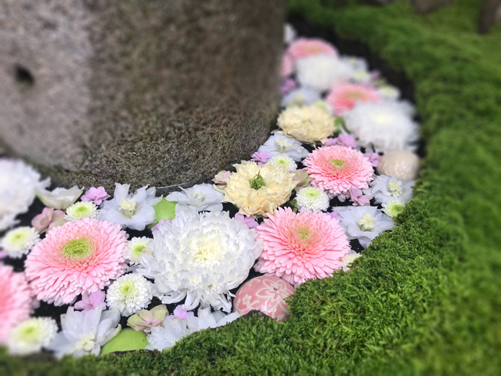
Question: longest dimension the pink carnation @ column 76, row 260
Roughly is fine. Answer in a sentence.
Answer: Tip to tip, the pink carnation @ column 76, row 260 measures about 0.10 m.

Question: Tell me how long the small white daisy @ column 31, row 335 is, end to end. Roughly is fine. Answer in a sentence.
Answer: At full length, the small white daisy @ column 31, row 335 measures close to 0.04 m.

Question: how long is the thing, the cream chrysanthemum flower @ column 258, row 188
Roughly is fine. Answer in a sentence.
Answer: The longest visible dimension of the cream chrysanthemum flower @ column 258, row 188 is 0.09 m.

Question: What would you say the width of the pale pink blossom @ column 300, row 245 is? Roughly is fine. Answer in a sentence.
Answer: To grasp the pale pink blossom @ column 300, row 245, the gripper must open about 0.09 m.

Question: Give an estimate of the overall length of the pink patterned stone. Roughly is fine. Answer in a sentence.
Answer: The estimated length of the pink patterned stone is 0.06 m.

